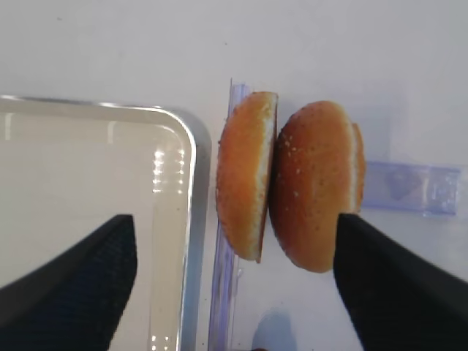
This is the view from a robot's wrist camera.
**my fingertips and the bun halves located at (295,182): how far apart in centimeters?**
6

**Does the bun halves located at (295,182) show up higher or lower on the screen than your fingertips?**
higher

